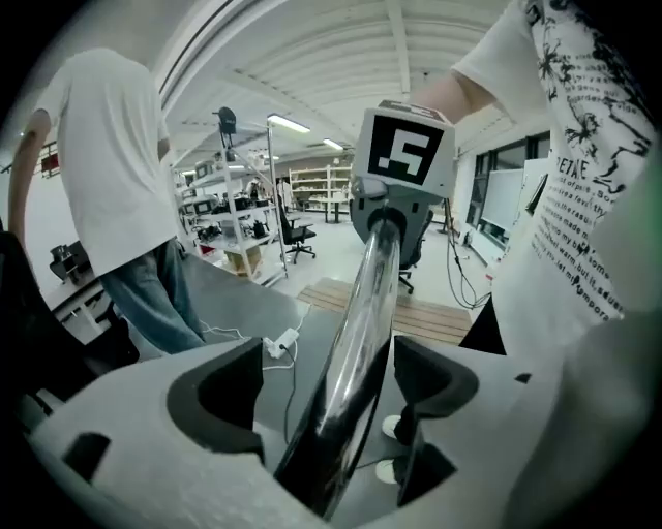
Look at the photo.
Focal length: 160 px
From where the picture was taken, the spot at pixel x=203, y=204 is about 5.2 feet away.
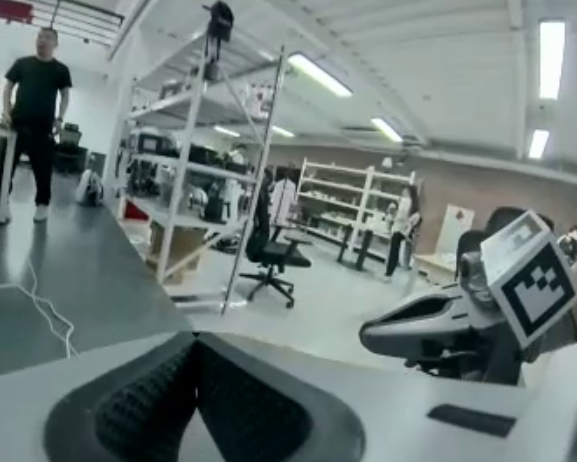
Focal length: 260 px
From where the picture was taken, the spot at pixel x=403, y=114 is about 15.1 feet away.
